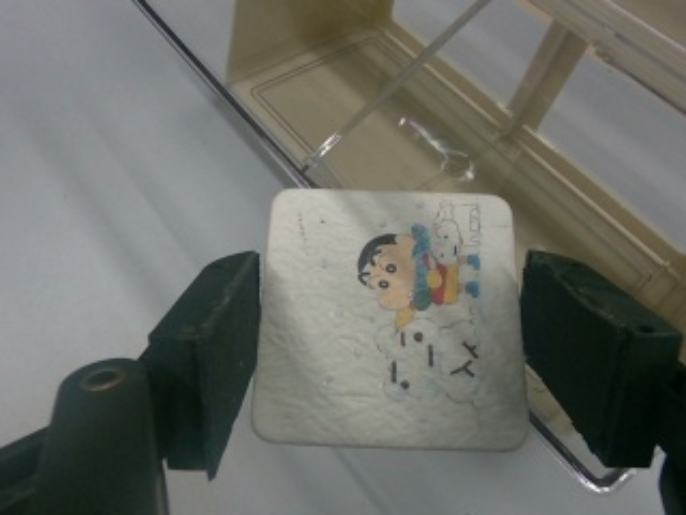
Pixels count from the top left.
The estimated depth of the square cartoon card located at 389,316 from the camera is 8.7 centimeters.
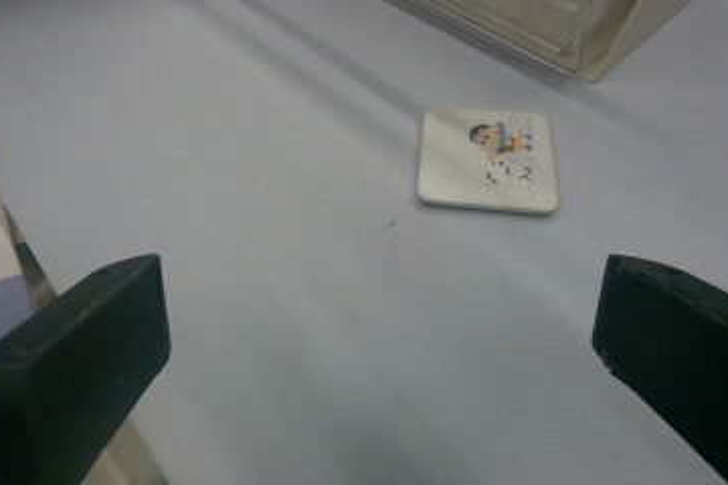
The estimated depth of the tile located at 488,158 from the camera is 19.6 centimeters.
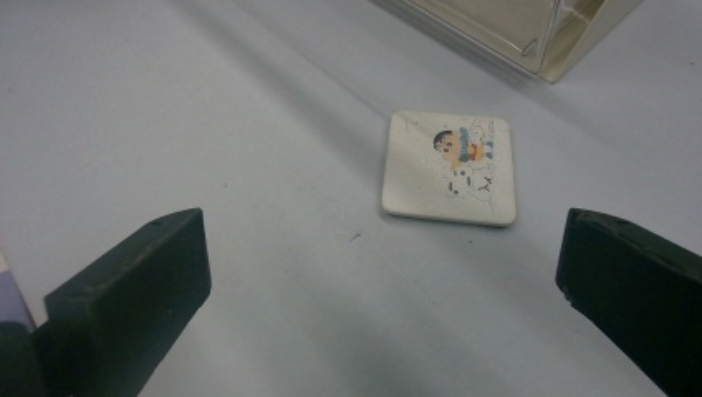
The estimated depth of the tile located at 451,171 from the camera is 16.5 centimeters.
